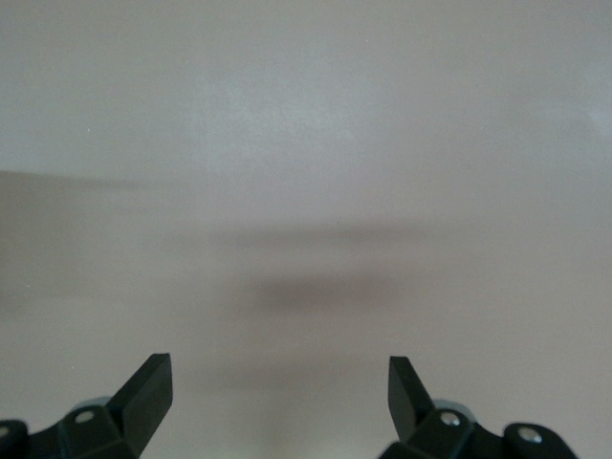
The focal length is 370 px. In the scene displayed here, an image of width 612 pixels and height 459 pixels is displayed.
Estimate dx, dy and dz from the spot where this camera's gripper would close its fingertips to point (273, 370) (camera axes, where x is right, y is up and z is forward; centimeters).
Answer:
(-4.2, -15.6, 40.6)

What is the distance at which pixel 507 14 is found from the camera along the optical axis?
49.4 cm

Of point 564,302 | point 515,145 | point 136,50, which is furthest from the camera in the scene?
point 564,302

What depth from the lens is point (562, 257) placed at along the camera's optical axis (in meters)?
0.552

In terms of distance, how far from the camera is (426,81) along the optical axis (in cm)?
50.5

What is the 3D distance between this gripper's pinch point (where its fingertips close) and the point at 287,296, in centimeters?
38.9

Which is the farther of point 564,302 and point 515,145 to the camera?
point 564,302

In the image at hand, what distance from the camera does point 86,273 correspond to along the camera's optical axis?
1.763 feet

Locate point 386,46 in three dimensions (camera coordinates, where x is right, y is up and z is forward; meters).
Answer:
(0.106, 0.249, 0.497)

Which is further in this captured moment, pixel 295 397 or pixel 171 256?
pixel 295 397

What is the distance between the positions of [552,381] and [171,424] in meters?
0.609

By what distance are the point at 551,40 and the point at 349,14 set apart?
27.9cm

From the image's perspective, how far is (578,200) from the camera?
0.538 metres

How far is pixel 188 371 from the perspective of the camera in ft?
1.858

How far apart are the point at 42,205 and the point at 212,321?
29.2cm

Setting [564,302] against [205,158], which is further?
[564,302]

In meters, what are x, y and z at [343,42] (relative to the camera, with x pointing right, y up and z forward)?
(0.047, 0.253, 0.494)

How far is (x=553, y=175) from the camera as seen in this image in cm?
53.1

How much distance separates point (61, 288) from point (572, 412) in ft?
2.691

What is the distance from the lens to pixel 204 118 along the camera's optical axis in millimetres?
506

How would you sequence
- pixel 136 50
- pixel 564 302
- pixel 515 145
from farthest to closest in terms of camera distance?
1. pixel 564 302
2. pixel 515 145
3. pixel 136 50

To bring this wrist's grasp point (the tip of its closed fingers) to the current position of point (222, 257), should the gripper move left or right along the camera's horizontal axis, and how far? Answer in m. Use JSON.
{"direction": "left", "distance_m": 0.114}

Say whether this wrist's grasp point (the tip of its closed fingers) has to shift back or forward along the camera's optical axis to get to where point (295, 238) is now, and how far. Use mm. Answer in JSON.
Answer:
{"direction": "forward", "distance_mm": 373}

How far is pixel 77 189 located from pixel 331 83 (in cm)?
38.4

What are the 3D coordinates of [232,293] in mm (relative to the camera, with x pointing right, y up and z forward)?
(-112, -92, 547)

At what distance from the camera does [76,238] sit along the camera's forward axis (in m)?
0.528

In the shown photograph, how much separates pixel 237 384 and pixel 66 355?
26.3cm
